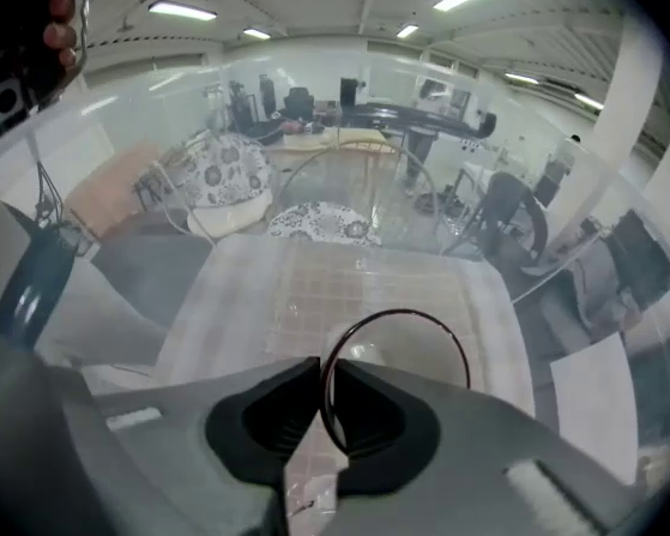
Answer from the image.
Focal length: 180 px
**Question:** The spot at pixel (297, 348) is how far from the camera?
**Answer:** ~0.242 metres.

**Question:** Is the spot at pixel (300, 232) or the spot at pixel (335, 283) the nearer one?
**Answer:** The spot at pixel (335, 283).

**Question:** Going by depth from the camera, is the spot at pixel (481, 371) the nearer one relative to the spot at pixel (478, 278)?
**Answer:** Yep.

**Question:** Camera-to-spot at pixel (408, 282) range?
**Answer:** ~0.317 metres.

